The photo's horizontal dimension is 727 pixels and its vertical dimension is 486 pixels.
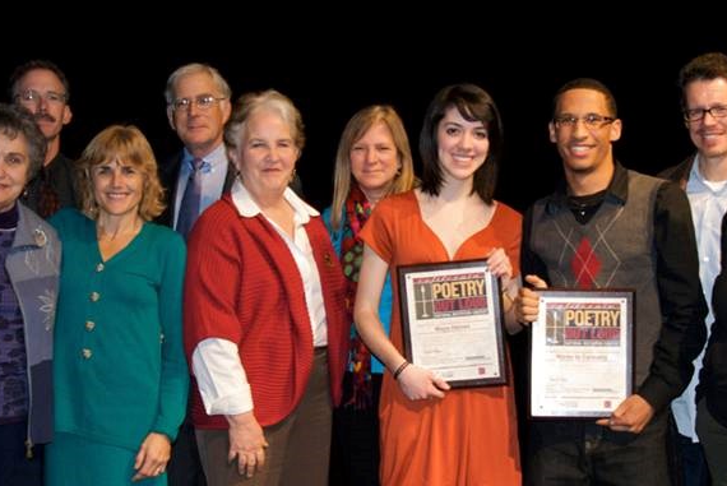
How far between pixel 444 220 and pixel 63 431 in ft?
3.93

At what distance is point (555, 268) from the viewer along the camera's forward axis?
3179mm

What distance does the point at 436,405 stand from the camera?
3.17m

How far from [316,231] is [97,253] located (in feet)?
2.05

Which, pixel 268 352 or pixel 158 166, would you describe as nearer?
pixel 268 352

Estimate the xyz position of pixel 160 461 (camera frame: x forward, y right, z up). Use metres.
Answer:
(3.24, -0.56, -0.60)

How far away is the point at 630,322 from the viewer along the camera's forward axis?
309cm

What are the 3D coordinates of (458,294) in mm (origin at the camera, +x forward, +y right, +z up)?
(3140, 256, -137)

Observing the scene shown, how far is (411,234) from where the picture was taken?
10.6 feet

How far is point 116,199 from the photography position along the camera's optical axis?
3.33m

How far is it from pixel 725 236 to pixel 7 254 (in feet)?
6.28

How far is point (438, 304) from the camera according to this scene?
3140 mm

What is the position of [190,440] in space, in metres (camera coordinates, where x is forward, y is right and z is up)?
(3.83, -0.56, -0.65)

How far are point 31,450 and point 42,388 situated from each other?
175mm

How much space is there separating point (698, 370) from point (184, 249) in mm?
1499

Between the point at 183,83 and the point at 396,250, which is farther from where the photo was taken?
the point at 183,83

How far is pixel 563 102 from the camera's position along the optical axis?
10.4ft

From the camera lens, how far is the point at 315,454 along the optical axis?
3.40 m

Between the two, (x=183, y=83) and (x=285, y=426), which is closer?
(x=285, y=426)

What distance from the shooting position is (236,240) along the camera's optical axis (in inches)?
129

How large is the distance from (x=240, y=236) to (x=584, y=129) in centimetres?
99
